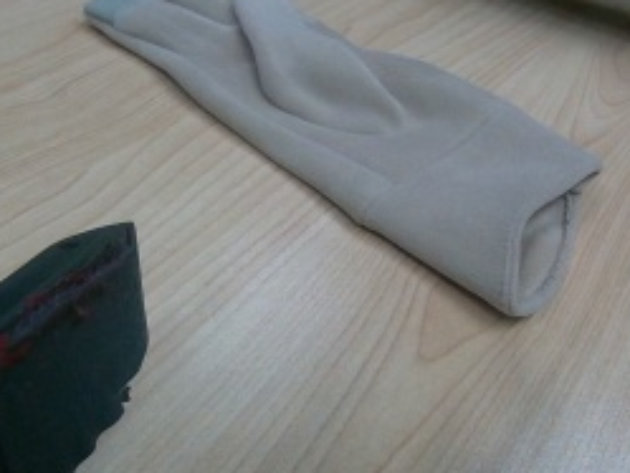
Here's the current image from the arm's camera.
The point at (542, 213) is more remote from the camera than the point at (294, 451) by 6 cm.
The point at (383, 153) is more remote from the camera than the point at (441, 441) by 7 cm.
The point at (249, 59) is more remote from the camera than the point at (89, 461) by 12 cm.
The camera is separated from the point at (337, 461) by 13 cm.
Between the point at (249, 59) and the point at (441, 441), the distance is 18 cm.
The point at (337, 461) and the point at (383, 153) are 12 cm apart.
